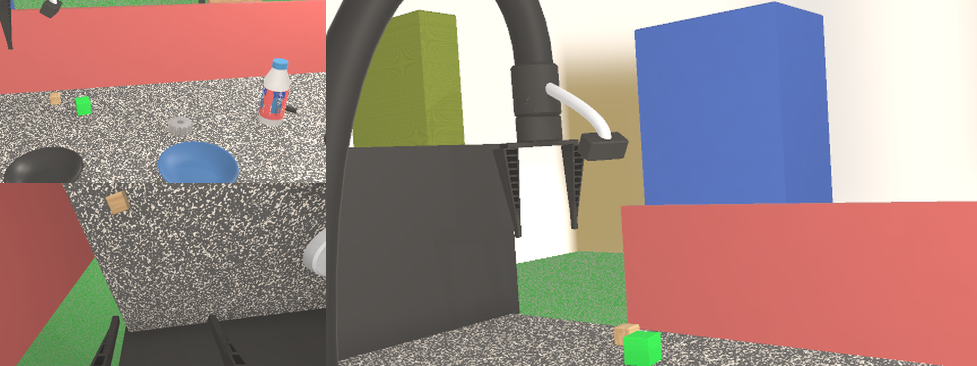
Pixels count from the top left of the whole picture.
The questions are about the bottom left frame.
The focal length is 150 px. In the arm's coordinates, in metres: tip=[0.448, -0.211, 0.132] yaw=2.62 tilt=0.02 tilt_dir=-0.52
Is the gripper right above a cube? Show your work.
Cube: pixel (118, 203)
Going straight down, the gripper lands at: (158, 251)
Gap right in the picture ≈ -0.052 m
Gap up in the picture ≈ 0.075 m
Picture right, in the arm's axes = (cos(yaw), sin(yaw)) = (cos(2.62), sin(2.62)) = (-0.867, 0.498)
Picture up, in the arm's axes = (-sin(yaw), cos(yaw)) = (-0.498, -0.867)
Move = gap right × picture right + gap up × picture up = -0.052 × (-0.867, 0.498) + 0.075 × (-0.498, -0.867) = (0.008, -0.091) m
New position = tip + move = (0.448, -0.211) + (0.008, -0.091) = (0.456, -0.302) m
Distance to move = √(0.008² + (-0.091)²) = 0.091 m
Lined up (within 0.02 m)? 0.091 ≥ 0.02, so no
